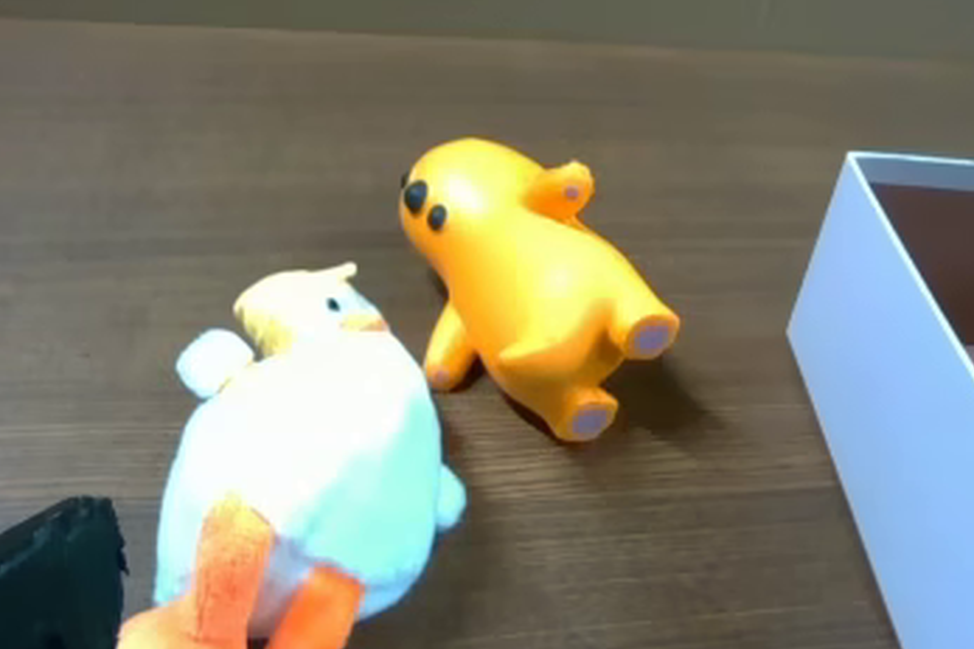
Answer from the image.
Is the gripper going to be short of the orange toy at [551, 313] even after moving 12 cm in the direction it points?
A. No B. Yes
B.
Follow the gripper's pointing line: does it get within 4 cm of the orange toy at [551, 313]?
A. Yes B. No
B.
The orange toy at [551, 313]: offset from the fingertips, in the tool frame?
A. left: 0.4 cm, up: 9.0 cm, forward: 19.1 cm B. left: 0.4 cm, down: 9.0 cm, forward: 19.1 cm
B.
